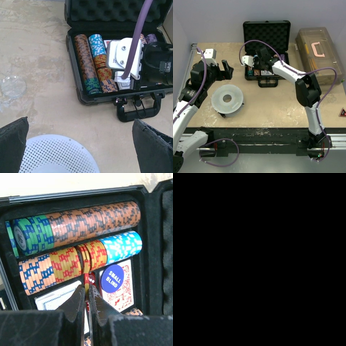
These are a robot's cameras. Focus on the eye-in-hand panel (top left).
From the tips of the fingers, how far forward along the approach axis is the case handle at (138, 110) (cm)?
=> Around 20 cm.
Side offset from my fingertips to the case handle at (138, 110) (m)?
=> 0.14 m right.
